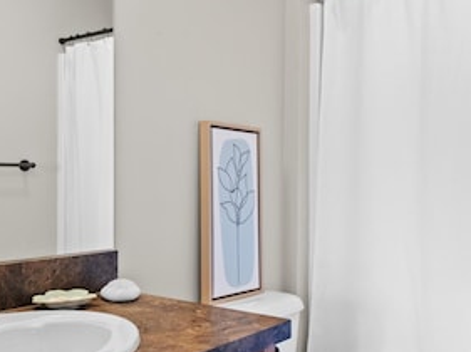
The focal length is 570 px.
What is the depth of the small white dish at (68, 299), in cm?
130.5
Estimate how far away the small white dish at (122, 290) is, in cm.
138.9
